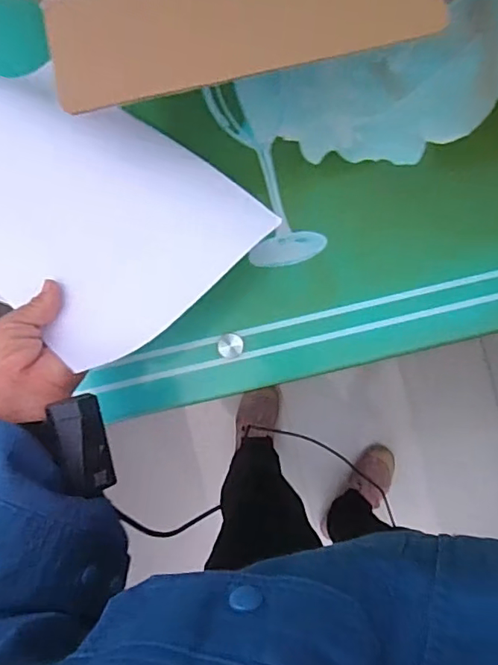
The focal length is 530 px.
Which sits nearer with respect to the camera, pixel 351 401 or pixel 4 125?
pixel 4 125

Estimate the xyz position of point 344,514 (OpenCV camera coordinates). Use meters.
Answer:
(0.218, 0.415, 1.173)

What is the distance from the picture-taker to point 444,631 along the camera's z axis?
0.219 meters

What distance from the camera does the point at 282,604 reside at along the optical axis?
219mm

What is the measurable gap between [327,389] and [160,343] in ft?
5.380

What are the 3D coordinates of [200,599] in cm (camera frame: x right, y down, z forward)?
(-2.0, 11.5, 22.3)

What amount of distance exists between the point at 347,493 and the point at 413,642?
39.62 inches

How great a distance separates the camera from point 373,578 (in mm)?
245

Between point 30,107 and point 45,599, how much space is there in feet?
1.383

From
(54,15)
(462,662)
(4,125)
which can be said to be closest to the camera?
(462,662)

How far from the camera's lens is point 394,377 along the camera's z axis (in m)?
2.051

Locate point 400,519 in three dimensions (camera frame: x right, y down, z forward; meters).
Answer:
(0.545, 0.668, 1.831)

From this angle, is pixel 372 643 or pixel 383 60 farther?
pixel 383 60

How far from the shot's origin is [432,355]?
1883mm

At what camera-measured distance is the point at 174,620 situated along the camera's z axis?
8.36 inches

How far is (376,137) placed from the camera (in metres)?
0.540

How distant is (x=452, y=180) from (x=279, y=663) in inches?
18.92

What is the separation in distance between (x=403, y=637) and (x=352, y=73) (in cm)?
50.5

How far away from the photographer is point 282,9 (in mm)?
416

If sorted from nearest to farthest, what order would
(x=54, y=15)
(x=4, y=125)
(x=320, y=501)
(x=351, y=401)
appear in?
(x=54, y=15), (x=4, y=125), (x=320, y=501), (x=351, y=401)

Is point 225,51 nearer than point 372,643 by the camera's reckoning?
No

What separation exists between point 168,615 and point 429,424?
179.2 centimetres

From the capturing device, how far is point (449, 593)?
235 mm
